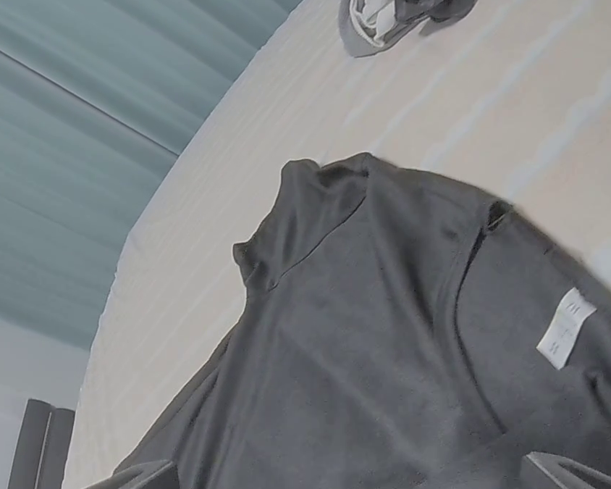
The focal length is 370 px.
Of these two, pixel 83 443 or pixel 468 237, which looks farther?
pixel 83 443

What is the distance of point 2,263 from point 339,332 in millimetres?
2399

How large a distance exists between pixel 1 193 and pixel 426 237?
2.158 metres

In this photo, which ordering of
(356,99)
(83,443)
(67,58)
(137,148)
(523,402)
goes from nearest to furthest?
1. (523,402)
2. (356,99)
3. (83,443)
4. (67,58)
5. (137,148)

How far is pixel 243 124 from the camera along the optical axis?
2.666 feet

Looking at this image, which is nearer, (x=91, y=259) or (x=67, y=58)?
(x=67, y=58)

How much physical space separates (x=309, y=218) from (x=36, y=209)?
1965 millimetres

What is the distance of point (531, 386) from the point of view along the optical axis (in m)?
0.145

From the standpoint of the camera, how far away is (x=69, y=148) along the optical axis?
1.593 m

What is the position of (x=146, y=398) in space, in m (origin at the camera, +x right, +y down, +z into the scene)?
(-0.246, 0.228, 0.522)

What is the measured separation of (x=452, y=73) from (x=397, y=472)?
0.314 metres

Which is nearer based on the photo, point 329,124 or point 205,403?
point 205,403

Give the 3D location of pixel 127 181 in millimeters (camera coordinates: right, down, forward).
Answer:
(-873, -316, 1763)

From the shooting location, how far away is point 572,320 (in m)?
0.139

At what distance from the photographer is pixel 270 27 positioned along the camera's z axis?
1454mm

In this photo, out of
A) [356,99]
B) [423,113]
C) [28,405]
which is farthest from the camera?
[28,405]

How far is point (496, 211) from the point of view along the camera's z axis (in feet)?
0.641

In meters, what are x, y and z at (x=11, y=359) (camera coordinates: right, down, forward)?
(-1.907, 0.688, 2.001)

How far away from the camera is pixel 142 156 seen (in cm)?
170.1

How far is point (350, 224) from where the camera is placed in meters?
0.305

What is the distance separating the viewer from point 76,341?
239.4 cm

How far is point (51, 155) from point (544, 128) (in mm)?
1968

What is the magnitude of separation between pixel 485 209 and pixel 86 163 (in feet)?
6.205
